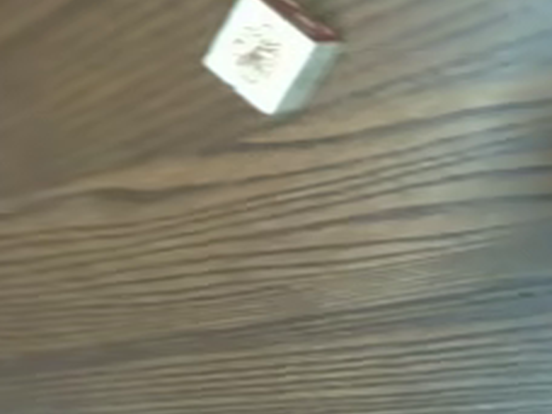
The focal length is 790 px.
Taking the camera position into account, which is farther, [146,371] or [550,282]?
[146,371]

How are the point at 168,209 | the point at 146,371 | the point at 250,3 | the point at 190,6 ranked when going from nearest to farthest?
1. the point at 250,3
2. the point at 190,6
3. the point at 168,209
4. the point at 146,371

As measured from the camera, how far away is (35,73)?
34.5 cm

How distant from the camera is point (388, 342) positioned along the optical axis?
0.971 feet

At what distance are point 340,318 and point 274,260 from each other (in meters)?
0.034

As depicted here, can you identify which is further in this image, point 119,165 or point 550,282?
point 119,165

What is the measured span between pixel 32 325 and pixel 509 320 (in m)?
0.220

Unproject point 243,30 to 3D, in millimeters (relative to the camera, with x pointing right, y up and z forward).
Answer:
(-10, 59, 262)

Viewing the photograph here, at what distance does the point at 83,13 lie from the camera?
1.073 ft

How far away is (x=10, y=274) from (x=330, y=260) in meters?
0.161

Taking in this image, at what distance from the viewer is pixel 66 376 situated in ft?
1.225

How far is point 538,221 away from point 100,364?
0.677 feet

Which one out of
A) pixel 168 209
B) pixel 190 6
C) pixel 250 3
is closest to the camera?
pixel 250 3

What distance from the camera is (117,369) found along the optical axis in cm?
35.9

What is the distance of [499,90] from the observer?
0.257 metres

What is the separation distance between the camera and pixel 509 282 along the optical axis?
0.884ft

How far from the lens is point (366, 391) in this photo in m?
0.305

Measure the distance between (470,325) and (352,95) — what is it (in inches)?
3.67

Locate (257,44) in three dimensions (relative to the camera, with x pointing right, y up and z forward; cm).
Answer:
(-0.5, 5.4, 26.1)

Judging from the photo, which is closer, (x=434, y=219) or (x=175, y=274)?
(x=434, y=219)

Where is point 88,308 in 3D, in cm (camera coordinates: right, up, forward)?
(-8.2, -4.5, 35.9)

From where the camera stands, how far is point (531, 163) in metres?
0.257

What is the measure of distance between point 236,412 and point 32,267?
0.377 ft
